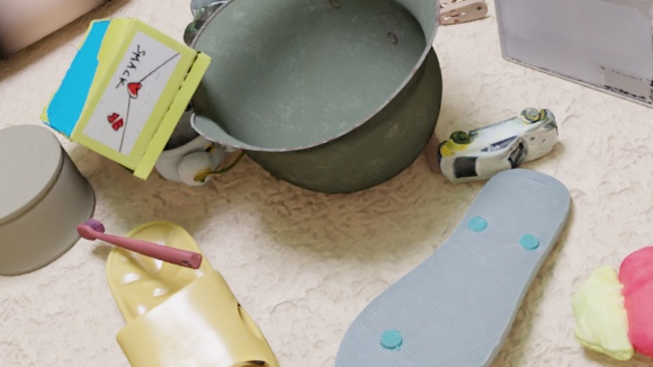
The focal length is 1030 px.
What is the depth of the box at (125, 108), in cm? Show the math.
Endpoints: (158, 30), (93, 151)
Real size ≈ 12.5 cm
Size in the image = sqrt((158 - 93)^2 + (151 - 30)^2) = 137 px
Distance from the camera = focal length * real size / size in the image = 1030 * 12.5 / 137 = 94.0 cm
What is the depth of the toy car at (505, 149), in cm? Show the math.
Endpoints: (438, 166), (557, 127)
Real size ≈ 10.5 cm
Size in the image = sqrt((557 - 438)^2 + (166 - 127)^2) = 125 px
Distance from the camera = focal length * real size / size in the image = 1030 * 10.5 / 125 = 86.5 cm
